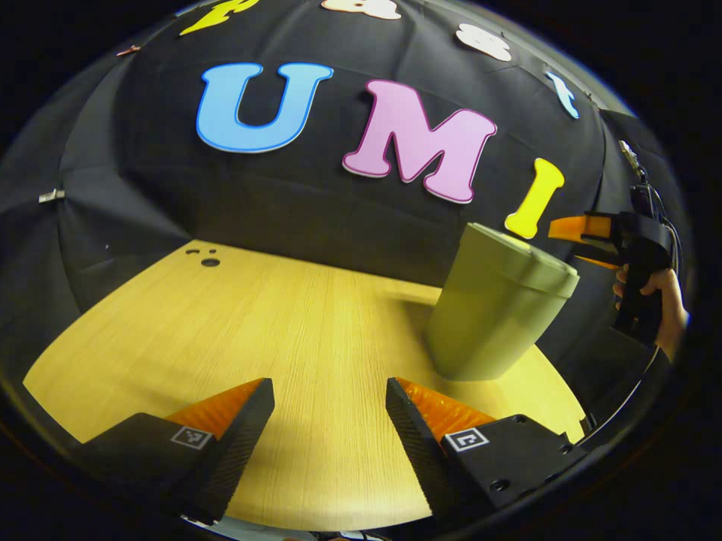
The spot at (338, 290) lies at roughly 638 millimetres from the camera.
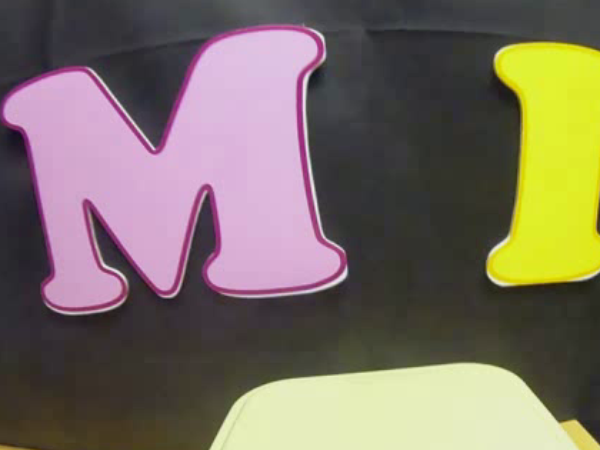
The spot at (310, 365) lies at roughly 490 millimetres from the camera.
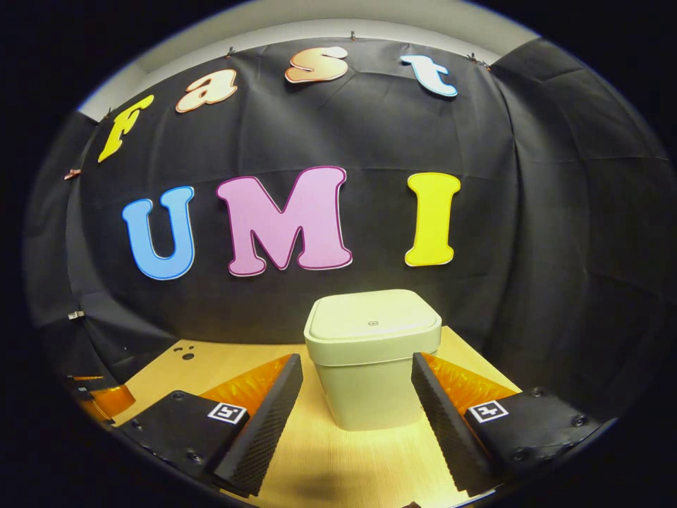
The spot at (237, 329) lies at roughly 693 millimetres from the camera.
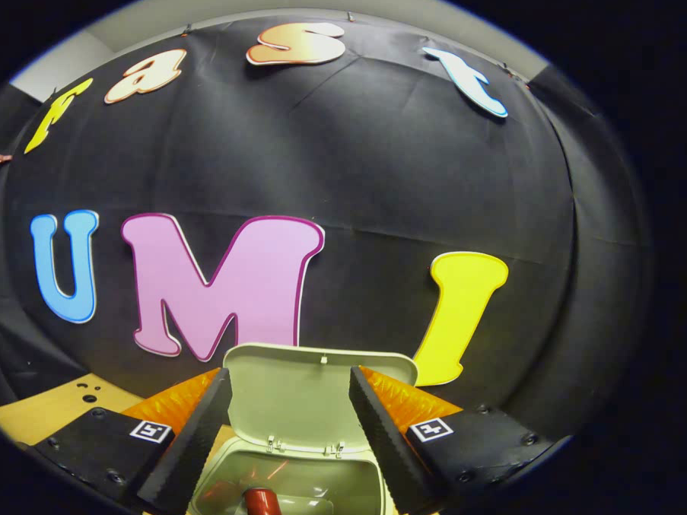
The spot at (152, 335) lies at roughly 328 millimetres from the camera.
